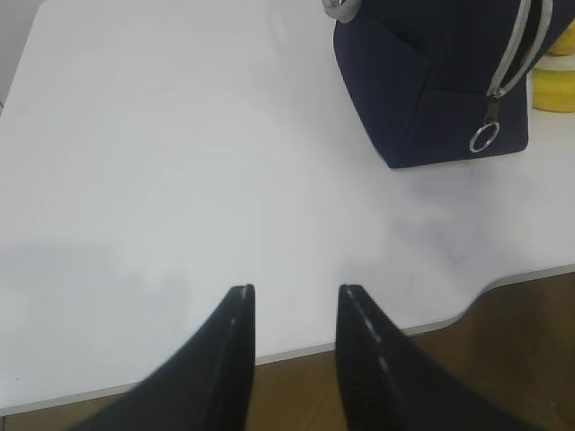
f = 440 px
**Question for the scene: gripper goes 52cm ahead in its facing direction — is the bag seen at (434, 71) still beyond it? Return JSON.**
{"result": false}

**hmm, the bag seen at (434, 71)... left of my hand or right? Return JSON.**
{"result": "right"}

